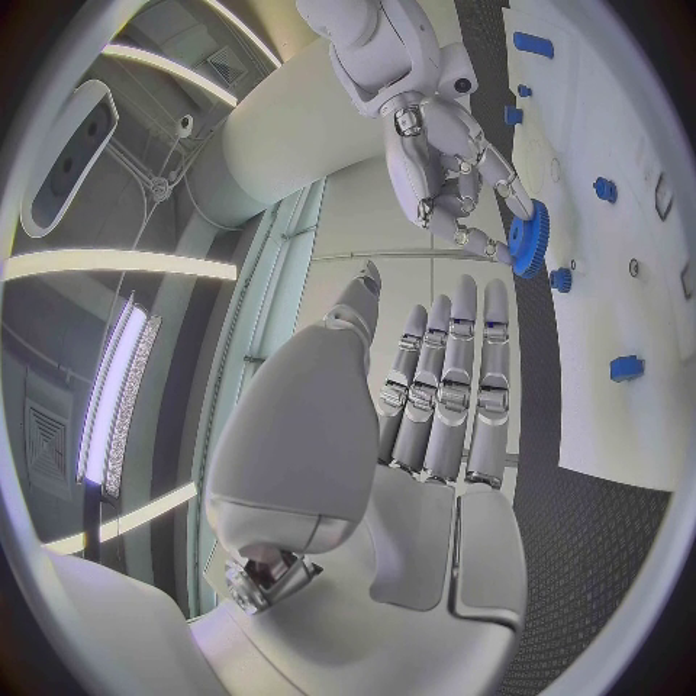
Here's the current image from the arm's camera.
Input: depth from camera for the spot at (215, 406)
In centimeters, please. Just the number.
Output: 154
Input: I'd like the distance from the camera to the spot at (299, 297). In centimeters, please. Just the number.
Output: 164
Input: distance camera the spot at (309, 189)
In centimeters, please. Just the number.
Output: 199
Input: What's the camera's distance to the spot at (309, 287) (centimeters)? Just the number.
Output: 150
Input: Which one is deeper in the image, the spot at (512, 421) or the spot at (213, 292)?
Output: spot at (213, 292)
